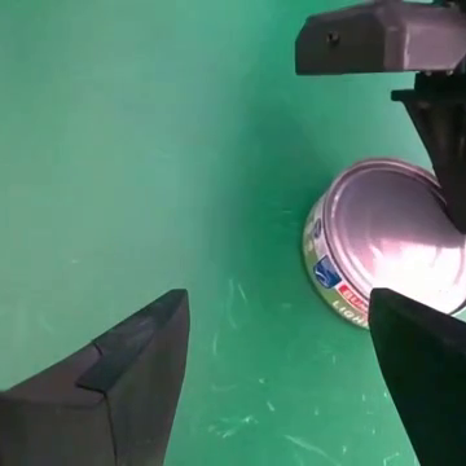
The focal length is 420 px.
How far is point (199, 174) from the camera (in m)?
0.222
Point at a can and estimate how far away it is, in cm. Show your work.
Position in the image: (383, 241)
Endpoints: (323, 300), (444, 210)
Size in pixels = sqrt((444 - 323)**2 + (300 - 210)**2) = 151 px
Actual size ~ 7.7 cm
Distance from the camera = focal length * actual size / size in pixels = 420 * 7.7 / 151 = 21.4 cm
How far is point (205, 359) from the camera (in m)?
0.183
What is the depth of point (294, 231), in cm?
22.3
